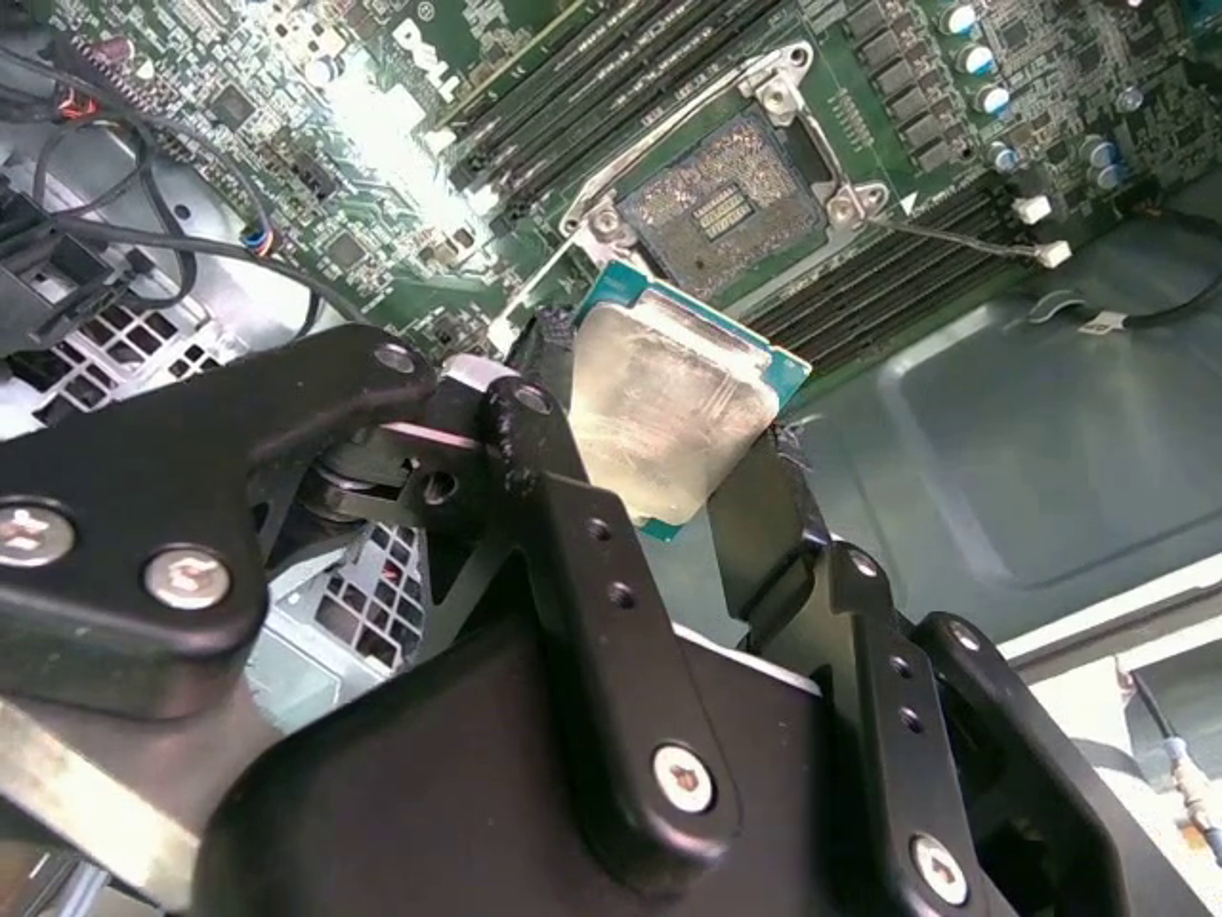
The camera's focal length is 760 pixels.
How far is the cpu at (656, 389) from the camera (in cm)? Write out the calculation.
True size ≈ 4.3 cm
Endpoints: (573, 322), (739, 457)
Apparent size = √((739 - 573)² + (457 - 322)²) = 214 px
Distance from the camera = focal length × true size / apparent size = 760 × 4.3 / 214 = 15.3 cm
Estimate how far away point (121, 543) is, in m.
0.060
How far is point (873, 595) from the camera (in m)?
0.113
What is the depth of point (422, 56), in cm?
24.6
